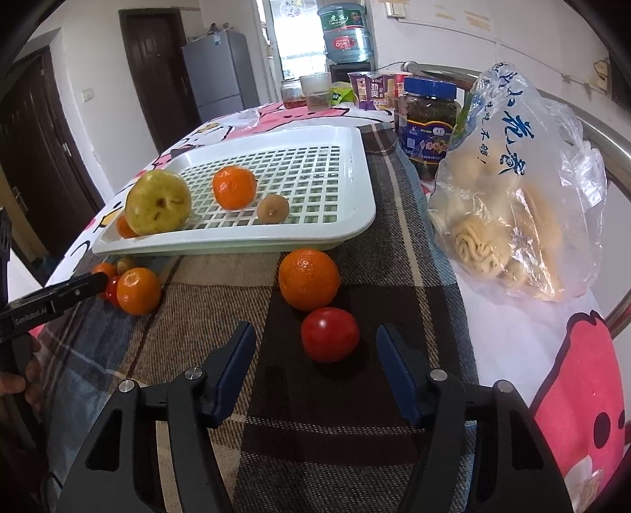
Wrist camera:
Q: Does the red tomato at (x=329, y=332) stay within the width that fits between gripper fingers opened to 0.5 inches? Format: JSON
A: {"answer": false}
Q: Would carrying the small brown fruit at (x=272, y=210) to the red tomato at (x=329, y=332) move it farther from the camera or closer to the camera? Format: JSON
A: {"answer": "closer"}
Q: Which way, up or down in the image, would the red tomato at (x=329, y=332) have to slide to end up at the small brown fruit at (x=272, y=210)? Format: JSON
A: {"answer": "up"}
